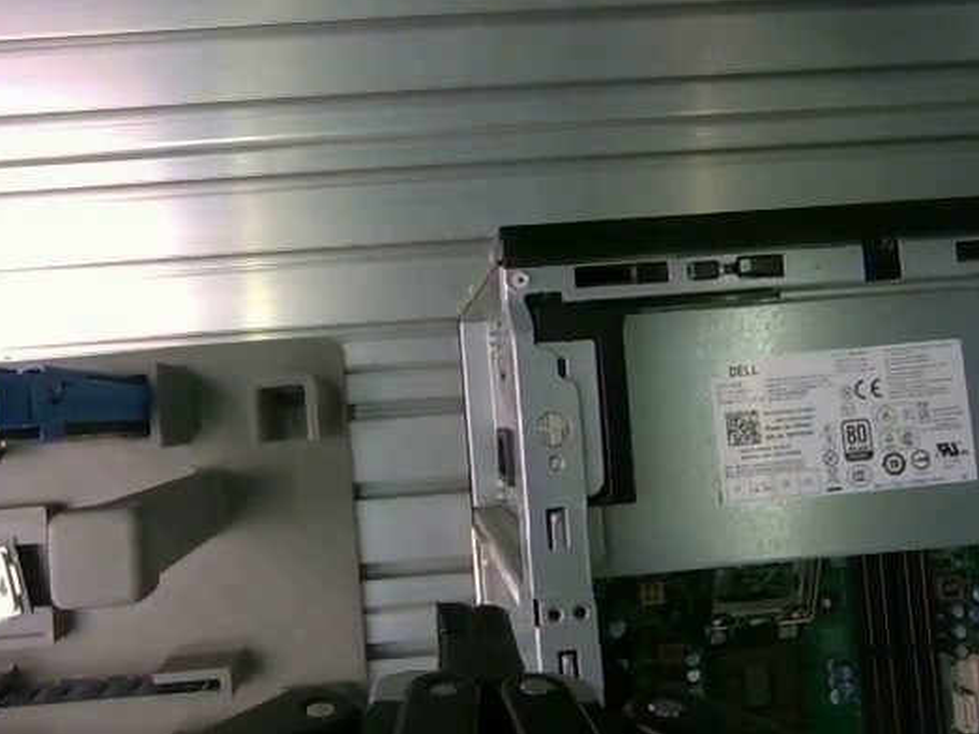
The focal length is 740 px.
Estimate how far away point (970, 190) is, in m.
0.387
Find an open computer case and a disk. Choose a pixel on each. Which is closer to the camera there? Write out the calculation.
Open computer case: pixel (551, 455), depth: about 20.0 cm
Disk: pixel (62, 403), depth: about 24.5 cm
Depths: 20.0 < 24.5
Closer: open computer case
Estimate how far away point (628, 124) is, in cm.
38.3
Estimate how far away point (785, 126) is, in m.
0.386
